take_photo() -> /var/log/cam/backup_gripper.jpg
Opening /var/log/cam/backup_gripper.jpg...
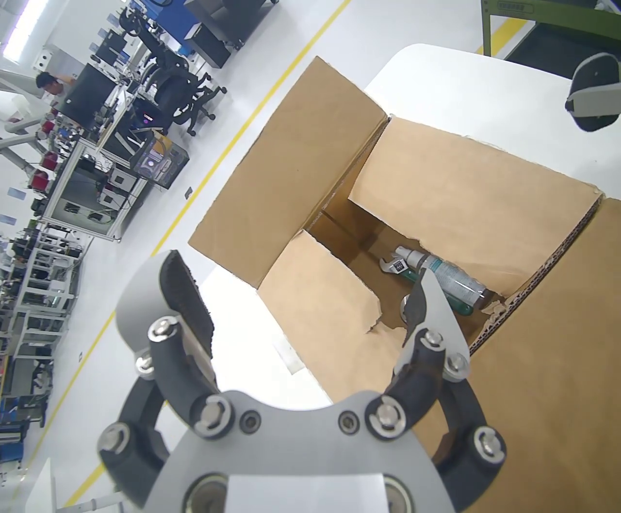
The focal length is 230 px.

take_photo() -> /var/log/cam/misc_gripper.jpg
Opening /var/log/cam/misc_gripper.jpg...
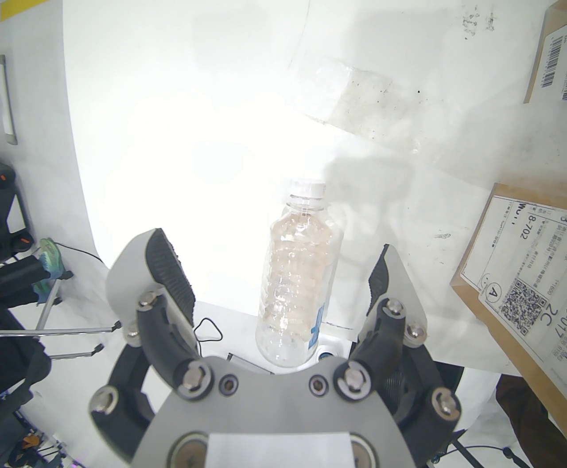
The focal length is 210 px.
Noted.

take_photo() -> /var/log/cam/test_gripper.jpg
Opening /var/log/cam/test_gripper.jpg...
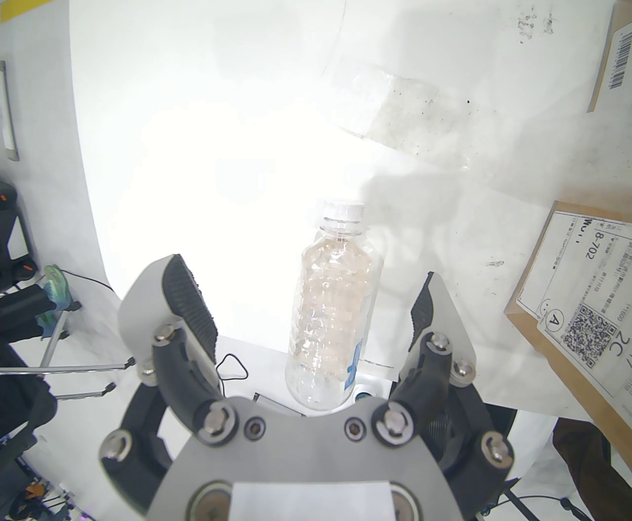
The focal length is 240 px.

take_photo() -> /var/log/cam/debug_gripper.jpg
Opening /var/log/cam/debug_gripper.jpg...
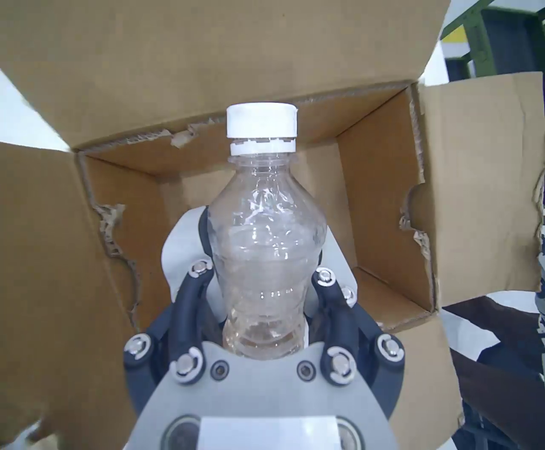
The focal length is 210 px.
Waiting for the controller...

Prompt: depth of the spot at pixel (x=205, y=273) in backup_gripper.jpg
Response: Depth: 70.3 in.

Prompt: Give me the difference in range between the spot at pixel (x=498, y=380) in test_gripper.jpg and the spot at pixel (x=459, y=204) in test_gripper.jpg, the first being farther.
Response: That's about 1.7 in.

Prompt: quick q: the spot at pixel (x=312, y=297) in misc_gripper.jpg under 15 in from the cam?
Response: yes

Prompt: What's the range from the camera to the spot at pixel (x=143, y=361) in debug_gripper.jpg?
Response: Roughly 2.6 in from the viewpoint.

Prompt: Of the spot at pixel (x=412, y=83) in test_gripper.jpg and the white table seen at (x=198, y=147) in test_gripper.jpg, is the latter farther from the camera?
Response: yes

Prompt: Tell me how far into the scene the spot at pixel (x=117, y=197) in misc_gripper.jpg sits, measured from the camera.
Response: 10.4 in, roughly.

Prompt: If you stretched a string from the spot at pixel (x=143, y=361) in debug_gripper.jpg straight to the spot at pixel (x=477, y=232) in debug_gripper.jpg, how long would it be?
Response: Looks like 11.4 in.

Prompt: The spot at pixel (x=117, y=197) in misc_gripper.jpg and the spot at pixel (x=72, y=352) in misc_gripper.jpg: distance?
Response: They're about 88.5 in apart.

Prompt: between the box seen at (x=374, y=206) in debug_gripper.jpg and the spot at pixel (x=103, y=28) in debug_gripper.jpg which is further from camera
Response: Farther: the box seen at (x=374, y=206) in debug_gripper.jpg

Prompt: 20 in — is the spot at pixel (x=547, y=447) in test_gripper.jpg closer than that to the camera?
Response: no

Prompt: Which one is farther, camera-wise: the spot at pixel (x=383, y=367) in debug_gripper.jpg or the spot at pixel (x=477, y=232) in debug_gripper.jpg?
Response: The spot at pixel (x=477, y=232) in debug_gripper.jpg is further away.

